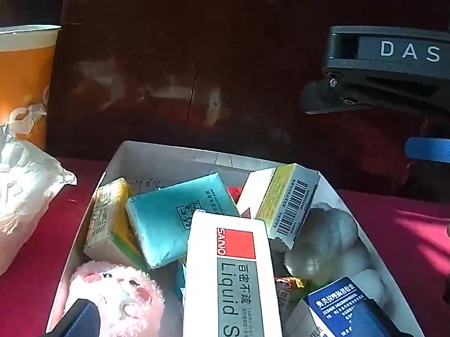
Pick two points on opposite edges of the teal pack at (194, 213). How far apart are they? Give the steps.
Actual size ≈ 7.3 cm
Opposite edges: (137, 235), (231, 199)
Apparent size = √((231 − 137)² + (235 − 199)²) = 101 px
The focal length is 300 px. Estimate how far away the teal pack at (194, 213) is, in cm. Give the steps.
Distance = focal length × actual size ÷ apparent size = 300 × 7.3 ÷ 101 = 21.7 cm
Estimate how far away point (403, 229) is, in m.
0.390
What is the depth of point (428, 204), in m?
0.489
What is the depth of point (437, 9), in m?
0.286
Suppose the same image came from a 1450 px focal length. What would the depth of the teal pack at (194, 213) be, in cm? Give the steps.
Distance = focal length × actual size ÷ apparent size = 1450 × 7.3 ÷ 101 = 104.8 cm
